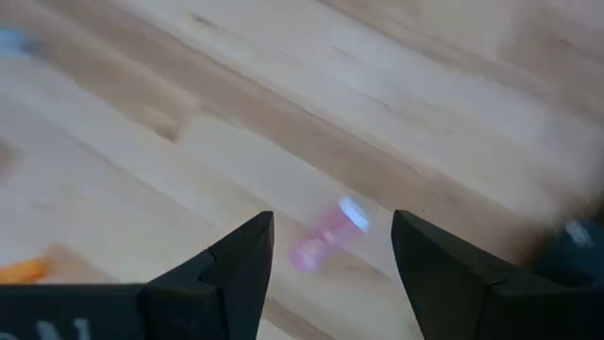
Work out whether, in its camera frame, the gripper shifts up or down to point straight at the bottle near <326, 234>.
Down
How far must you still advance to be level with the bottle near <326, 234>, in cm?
11.8 cm
